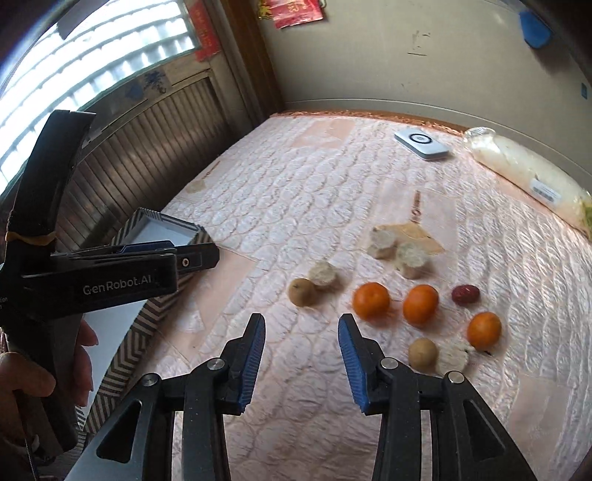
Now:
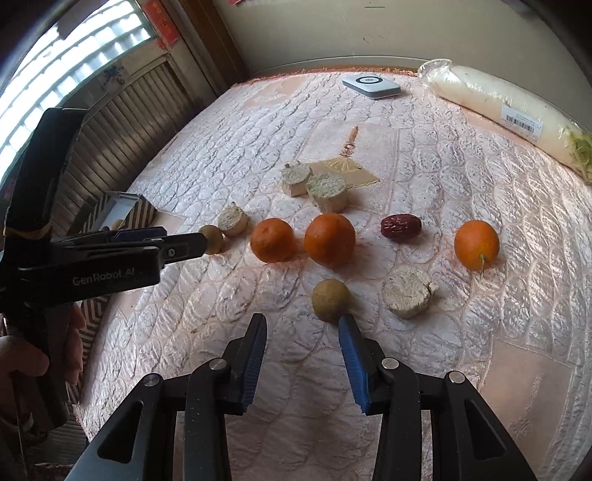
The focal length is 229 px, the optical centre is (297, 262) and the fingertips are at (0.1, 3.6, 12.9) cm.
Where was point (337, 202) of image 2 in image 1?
[417, 269]
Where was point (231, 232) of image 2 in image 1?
[324, 287]
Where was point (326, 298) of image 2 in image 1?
[423, 355]
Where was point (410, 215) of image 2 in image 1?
[474, 287]
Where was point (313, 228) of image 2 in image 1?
[413, 297]
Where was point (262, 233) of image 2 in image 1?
[370, 296]
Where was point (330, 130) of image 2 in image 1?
[396, 191]
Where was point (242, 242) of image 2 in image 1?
[332, 297]
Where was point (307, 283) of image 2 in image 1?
[399, 339]
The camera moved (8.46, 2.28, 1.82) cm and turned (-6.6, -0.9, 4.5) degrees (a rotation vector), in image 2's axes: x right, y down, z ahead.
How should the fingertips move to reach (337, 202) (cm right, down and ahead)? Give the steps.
Match in image 1: (417, 269)
Lens distortion: too large to triangulate
Depth by eye ≈ 16.7 cm
Right of the camera ≈ 3.0 cm
Down from the camera ≈ -4.6 cm
From the fingertips = (right, down, depth) − fingertips = (3.0, -4.6, 16.7) − (0.1, 3.6, 12.9) = (2.9, -8.2, 3.8) cm
Is that point where the fingertips would close? no
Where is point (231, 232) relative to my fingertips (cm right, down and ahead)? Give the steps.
Match in image 1: (324, 287)
Lens distortion: small
Corrected for the turn = (324, 287) rotated by (6.6, 0.9, -4.5) degrees = (328, 258)
Disparity in x = 328 − 231 = 97 px
Pixels from centre = 328 − 297 = 31 px
Depth = (focal length × move right − pixels from centre × move ahead) ÷ disparity = (229 × 8.46 − 31 × 1.82) ÷ 97 = (1937.34 − 56.42) ÷ 97 = 1880.92 ÷ 97 = 19.4 cm
Right of the camera ≈ -5.8 cm
Down from the camera ≈ -2.7 cm
From the fingertips = (right, down, depth) − fingertips = (-5.8, -2.7, 19.4) − (0.1, 3.6, 12.9) = (-5.9, -6.3, 6.5) cm
Is that point where the fingertips would close? no
